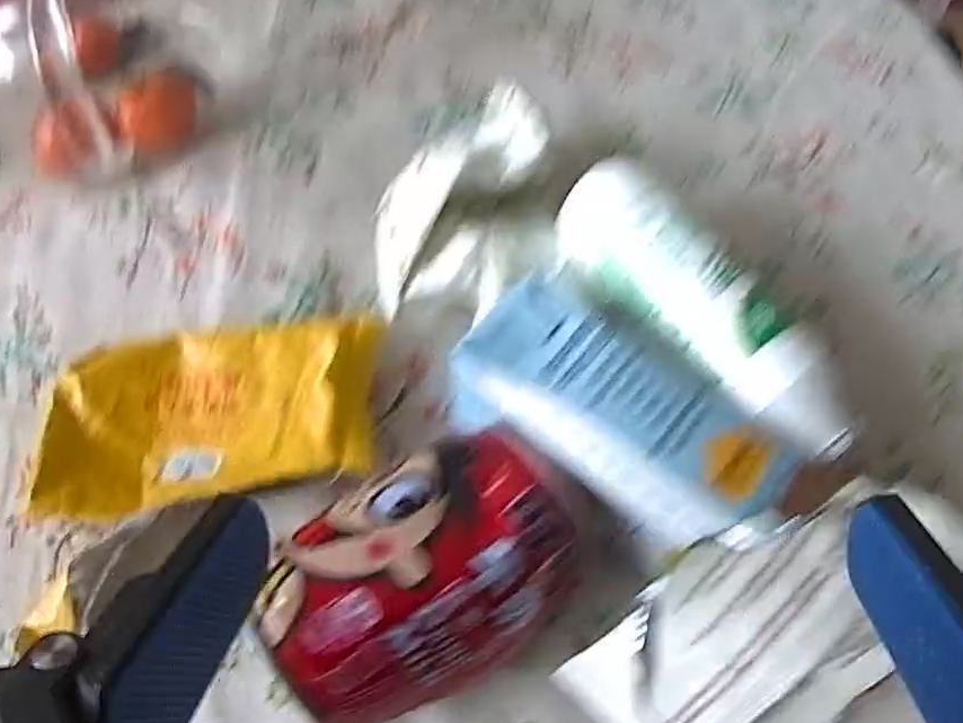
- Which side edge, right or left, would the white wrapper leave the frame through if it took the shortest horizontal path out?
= right
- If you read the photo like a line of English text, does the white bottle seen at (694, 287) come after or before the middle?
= after
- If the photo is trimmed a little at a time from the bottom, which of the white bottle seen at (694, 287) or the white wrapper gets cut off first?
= the white wrapper
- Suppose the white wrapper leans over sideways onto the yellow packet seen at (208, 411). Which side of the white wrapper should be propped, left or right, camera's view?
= left
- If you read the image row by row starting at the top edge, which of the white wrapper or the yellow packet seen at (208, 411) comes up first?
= the yellow packet
